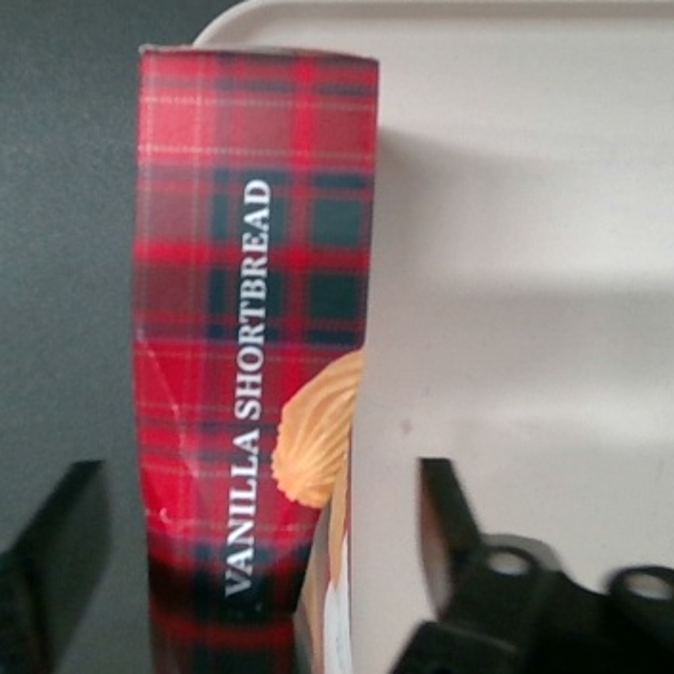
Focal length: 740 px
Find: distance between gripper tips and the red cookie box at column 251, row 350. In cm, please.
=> The red cookie box at column 251, row 350 is 5.3 centimetres away.
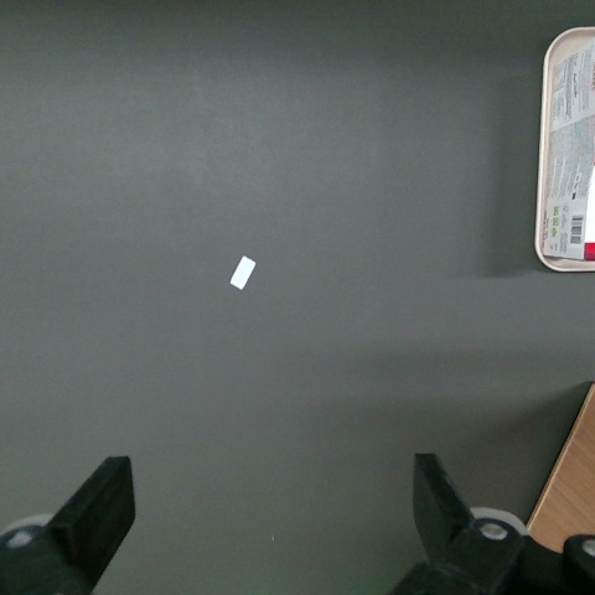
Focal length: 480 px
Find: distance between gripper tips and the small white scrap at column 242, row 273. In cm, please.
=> The small white scrap at column 242, row 273 is 42.7 centimetres away.
